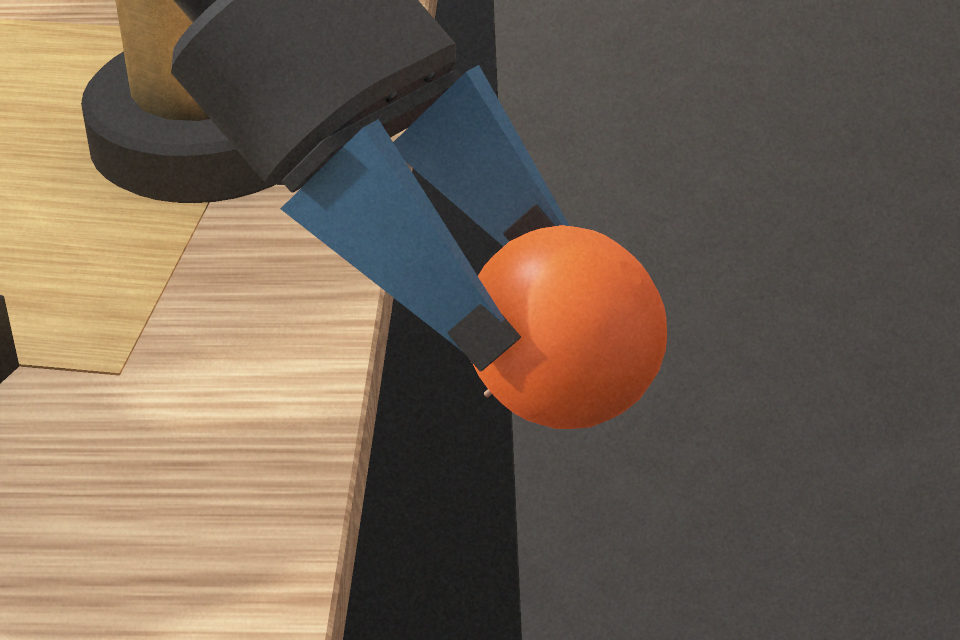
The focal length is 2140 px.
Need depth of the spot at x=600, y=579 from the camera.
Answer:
2.17 meters
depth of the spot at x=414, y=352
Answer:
1.87 meters
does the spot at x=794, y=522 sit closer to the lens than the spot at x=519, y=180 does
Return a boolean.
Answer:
false
